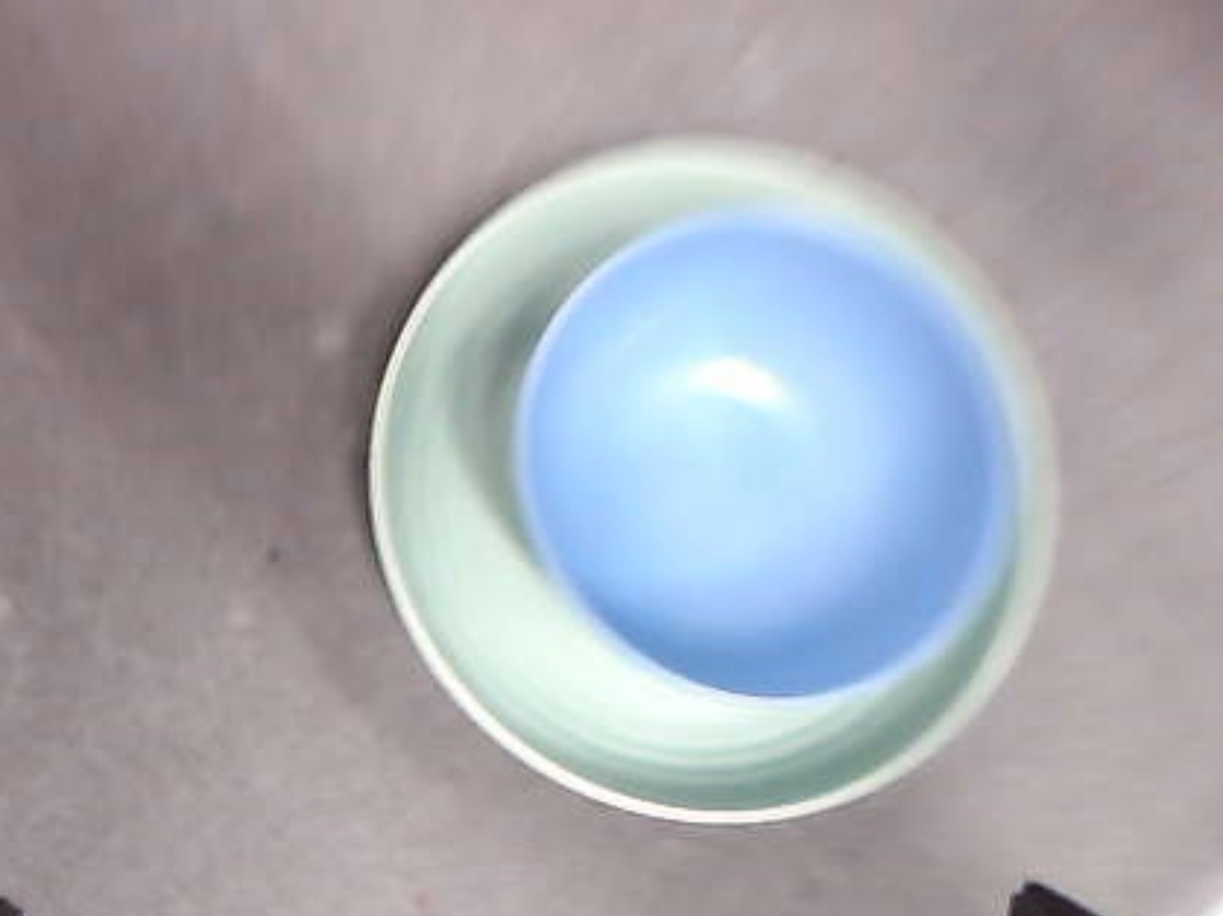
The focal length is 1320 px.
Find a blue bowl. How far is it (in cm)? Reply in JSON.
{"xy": [765, 446], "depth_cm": 40.5}
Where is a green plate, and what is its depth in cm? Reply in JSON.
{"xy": [627, 733], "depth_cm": 38.8}
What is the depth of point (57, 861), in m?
0.371
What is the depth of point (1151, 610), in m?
0.423
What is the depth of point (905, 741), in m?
0.387
